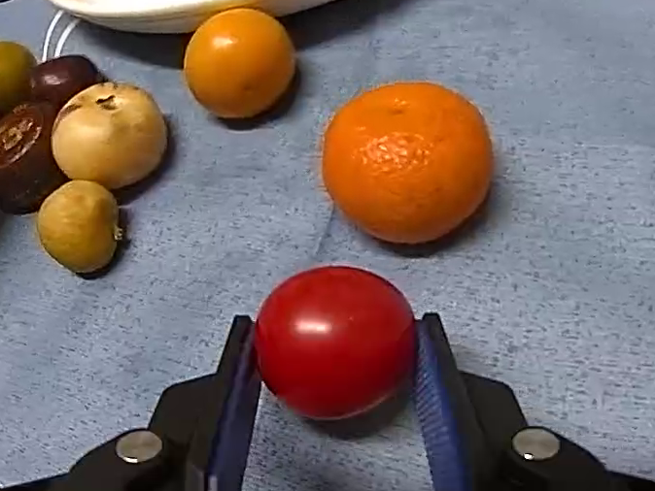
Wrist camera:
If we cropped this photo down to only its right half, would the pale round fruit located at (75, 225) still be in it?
no
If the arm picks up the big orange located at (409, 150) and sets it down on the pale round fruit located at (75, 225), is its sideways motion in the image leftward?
yes
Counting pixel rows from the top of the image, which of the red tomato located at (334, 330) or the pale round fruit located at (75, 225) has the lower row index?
the pale round fruit
